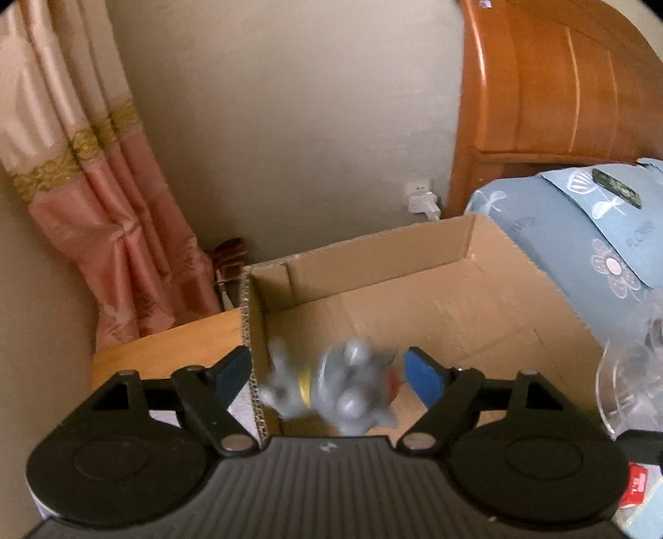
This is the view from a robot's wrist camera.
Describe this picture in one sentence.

A black gripper holds a grey toy-like figure over an open cardboard box in a bedroom, with a pink curtain on the left and a bed with blue bedding on the right.

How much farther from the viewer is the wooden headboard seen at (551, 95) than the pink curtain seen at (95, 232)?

Estimated 12.3 centimetres.

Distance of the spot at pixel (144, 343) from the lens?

29.4 centimetres.

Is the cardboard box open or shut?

The cardboard box is open.

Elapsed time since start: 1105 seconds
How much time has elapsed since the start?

1105 seconds

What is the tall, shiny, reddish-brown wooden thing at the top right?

The headboard of a bed

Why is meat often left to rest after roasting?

Resting lets the juices settle back into the meat so it stays moist when cut.

